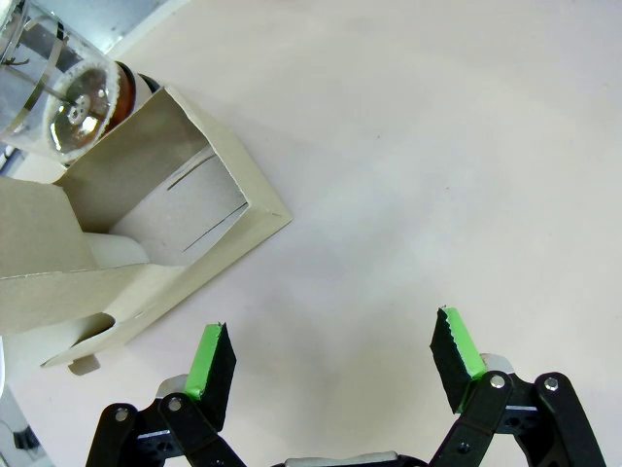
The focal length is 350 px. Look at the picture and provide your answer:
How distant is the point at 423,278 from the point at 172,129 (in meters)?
0.188

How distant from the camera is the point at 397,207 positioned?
0.232m

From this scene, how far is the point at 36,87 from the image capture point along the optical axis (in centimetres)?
13.0

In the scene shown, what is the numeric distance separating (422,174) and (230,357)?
6.80 inches

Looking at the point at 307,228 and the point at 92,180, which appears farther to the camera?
the point at 307,228

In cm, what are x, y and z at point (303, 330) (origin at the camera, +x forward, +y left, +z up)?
(23.7, 0.5, -6.3)

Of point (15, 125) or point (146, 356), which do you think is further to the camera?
point (146, 356)

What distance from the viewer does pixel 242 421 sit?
24.0 centimetres

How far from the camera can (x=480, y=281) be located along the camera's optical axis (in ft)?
0.725

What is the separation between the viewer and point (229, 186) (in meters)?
0.249

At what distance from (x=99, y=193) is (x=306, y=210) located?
0.472ft

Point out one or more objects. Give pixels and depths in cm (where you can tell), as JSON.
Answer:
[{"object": "brown cardboard carrier", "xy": [137, 157], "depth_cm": 20.2}, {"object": "desk", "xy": [409, 145], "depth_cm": 23.3}, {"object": "clear glass carafe", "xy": [57, 89]}]

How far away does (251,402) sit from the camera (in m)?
0.239

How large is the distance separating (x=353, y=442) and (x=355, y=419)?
19 mm

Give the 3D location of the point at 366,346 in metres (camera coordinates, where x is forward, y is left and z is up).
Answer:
(0.230, -0.038, -0.073)

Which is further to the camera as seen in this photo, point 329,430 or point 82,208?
point 329,430

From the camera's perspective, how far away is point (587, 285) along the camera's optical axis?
20.7 centimetres

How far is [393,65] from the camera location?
0.777 ft
